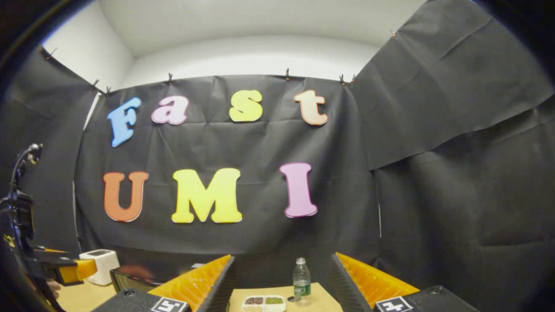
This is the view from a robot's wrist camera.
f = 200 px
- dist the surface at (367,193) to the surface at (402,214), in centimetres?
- 27.5 cm
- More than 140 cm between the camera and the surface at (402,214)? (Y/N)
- N
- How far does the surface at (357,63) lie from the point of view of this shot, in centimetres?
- 159.9 cm
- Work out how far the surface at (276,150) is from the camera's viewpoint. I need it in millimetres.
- 1046 mm
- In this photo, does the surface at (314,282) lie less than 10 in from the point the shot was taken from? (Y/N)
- N
